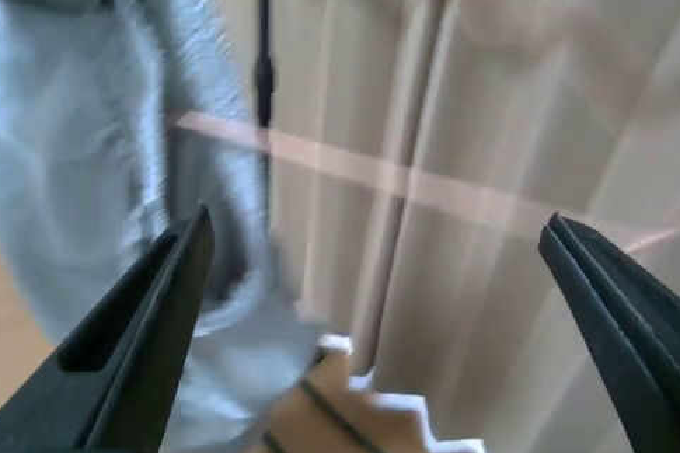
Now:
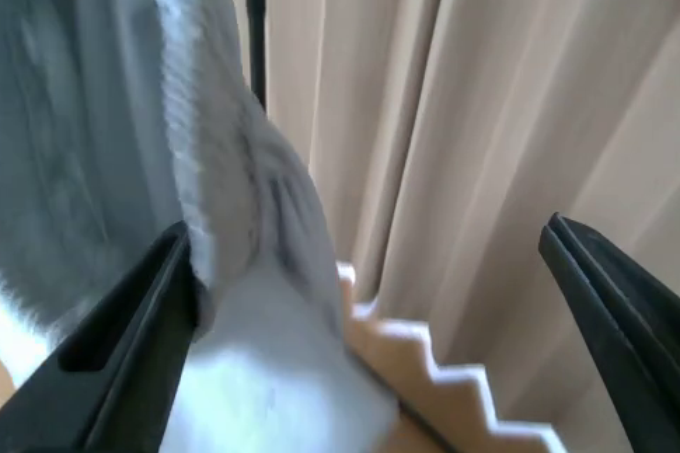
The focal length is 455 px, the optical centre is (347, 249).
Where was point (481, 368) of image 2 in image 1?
[478, 441]
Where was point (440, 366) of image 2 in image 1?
[439, 439]
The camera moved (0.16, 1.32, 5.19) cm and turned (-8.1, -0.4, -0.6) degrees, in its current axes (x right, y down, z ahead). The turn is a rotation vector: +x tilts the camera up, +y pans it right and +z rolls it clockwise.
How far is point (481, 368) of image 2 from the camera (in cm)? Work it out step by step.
In image 1: (478, 441)
Lens distortion: small
Without the rotation = (478, 441) rotated by (8.1, 0.4, 0.6) degrees = (474, 371)
Shift in x = 474 - 481 = -7 px, too small to triangulate
Estimated depth ≈ 91.1 cm
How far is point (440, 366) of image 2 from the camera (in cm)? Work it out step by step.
In image 1: (439, 439)
Lens distortion: small
Without the rotation = (439, 439) rotated by (8.1, 0.4, 0.6) degrees = (436, 368)
Shift in x = 436 - 440 = -4 px, too small to triangulate
Estimated depth ≈ 97.1 cm
